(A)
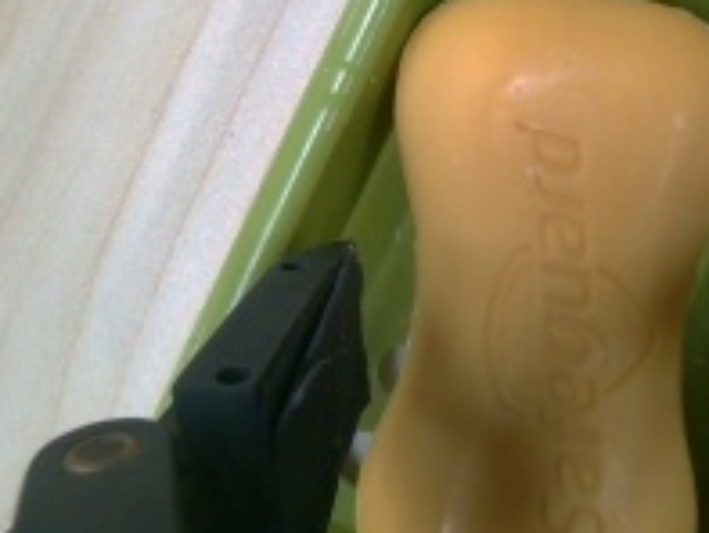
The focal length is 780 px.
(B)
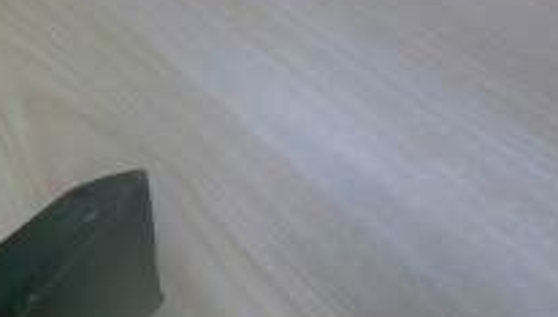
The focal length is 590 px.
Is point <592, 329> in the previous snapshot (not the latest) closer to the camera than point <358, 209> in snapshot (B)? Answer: yes
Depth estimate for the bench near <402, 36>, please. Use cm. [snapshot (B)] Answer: around 15.3 cm
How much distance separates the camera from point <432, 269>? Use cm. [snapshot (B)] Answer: around 12.4 cm
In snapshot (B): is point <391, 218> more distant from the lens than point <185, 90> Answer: no
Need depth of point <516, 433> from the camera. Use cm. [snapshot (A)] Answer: around 10.0 cm
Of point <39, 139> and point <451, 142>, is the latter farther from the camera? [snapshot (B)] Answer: no
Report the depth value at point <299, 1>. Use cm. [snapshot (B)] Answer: around 17.1 cm
